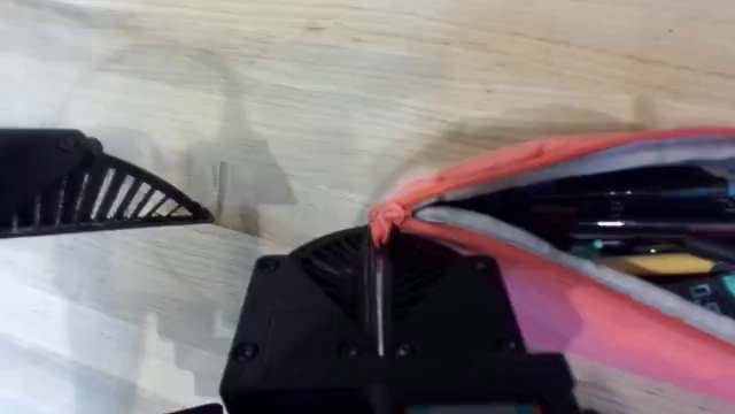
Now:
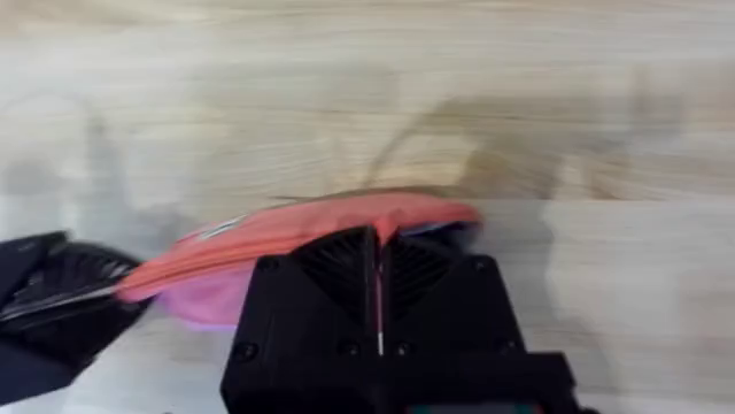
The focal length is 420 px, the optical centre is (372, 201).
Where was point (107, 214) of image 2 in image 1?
[304, 135]
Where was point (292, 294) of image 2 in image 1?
on the gripper
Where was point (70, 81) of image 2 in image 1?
out of view
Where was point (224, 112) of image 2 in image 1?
[496, 35]
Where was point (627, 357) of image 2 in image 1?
out of view
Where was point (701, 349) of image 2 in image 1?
out of view
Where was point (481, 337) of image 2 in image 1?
on the gripper
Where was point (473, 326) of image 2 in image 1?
on the gripper
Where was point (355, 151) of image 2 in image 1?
[676, 120]
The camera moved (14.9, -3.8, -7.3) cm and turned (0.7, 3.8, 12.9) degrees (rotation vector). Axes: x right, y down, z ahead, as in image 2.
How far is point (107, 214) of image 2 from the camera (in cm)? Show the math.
Same point in image 1: (304, 135)
Lens distortion: small
Without the rotation = (304, 135) rotated by (-0.7, -3.8, -12.9) degrees = (263, 160)
Parallax in x = 263 − 107 = 156 px
Pixels from centre = 263 − 372 = -109 px
Depth = (focal length × move right − pixels from centre × move ahead) ÷ parallax = (420 × 14.9 − (-109) × (-7.3)) ÷ 156 = (6258 − 795.7) ÷ 156 = 5462.3 ÷ 156 = 35.0 cm
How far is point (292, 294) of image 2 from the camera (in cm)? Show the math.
Same point in image 1: it moves with the camera, so can't triangulate
Depth by eye ≈ 13.6 cm
